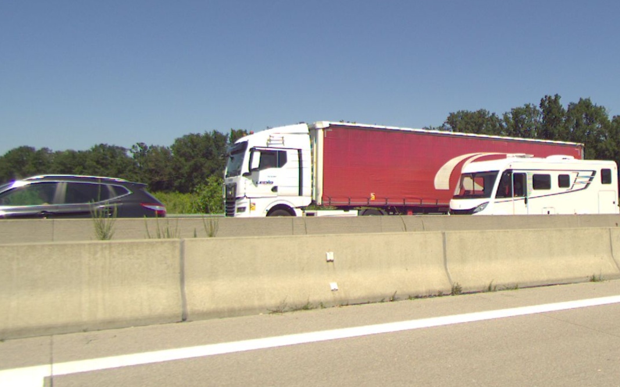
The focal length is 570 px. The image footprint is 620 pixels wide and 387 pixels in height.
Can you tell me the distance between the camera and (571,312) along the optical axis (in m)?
6.19

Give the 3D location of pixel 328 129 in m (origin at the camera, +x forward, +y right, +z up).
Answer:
(21.36, 0.72, 2.31)

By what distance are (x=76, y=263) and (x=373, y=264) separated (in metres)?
3.38

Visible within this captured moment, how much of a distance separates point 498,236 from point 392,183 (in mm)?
13672

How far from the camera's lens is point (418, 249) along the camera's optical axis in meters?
7.69

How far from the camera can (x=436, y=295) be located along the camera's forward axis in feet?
24.3

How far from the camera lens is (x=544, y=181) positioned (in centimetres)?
1996

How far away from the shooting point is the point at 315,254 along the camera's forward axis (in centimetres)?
706

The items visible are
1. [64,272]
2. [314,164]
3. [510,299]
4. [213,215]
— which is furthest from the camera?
[314,164]

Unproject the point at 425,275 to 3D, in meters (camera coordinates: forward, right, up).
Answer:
(7.59, 1.56, -1.06)

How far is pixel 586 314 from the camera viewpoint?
20.1 feet

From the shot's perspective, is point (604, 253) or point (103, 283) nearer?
point (103, 283)

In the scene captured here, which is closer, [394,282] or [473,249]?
[394,282]

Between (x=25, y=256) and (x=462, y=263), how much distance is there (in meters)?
5.24

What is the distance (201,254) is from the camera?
6556 mm

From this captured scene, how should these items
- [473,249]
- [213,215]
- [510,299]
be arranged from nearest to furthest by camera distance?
[510,299] → [473,249] → [213,215]

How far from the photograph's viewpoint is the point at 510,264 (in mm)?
8206

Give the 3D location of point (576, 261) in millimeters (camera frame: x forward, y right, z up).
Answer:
(8757, 4283, -1060)

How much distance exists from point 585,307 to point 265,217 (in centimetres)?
490

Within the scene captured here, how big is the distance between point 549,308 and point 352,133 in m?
15.6

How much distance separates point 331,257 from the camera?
7.18 meters

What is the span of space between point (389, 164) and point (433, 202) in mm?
2861

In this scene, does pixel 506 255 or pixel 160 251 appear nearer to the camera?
pixel 160 251
